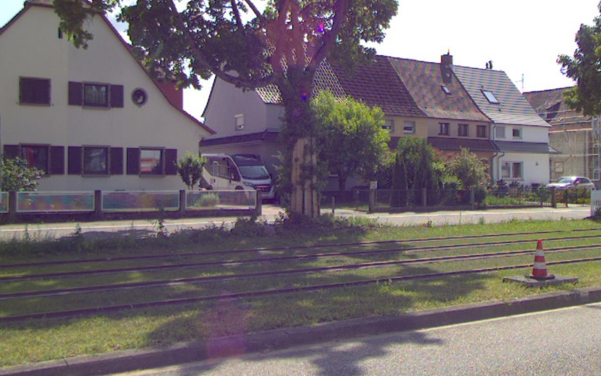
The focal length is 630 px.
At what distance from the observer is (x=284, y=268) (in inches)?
402

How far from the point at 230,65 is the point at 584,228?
10870 mm

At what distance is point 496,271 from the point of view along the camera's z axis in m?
9.54

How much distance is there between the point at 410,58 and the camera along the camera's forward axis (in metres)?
48.9

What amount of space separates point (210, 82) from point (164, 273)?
34716mm

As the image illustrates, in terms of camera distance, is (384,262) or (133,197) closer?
(384,262)

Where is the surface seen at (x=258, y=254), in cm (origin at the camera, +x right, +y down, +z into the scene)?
(-79, 119, 1187)

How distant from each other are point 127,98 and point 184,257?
18951 mm

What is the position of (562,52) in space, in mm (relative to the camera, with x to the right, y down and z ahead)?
(11442, -5711, 27709)

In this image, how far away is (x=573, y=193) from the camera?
3918cm

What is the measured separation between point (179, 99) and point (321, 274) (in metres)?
24.0

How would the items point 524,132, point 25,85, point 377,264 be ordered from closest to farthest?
point 377,264 < point 25,85 < point 524,132

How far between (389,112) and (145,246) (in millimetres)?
31489

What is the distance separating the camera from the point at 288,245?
1358 centimetres

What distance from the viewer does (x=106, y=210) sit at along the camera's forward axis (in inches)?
888

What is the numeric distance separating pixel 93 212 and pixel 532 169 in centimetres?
3804

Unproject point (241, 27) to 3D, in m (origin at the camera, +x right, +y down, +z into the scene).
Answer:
(-1.82, -4.78, 19.34)

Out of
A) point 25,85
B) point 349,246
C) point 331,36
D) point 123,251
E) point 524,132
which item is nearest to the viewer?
point 123,251

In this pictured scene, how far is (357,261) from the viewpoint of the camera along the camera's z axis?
36.4 feet

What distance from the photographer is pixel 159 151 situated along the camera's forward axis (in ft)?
98.1

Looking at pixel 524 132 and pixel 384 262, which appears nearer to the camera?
pixel 384 262

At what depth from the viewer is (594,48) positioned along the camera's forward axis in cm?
2578

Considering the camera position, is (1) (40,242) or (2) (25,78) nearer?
(1) (40,242)
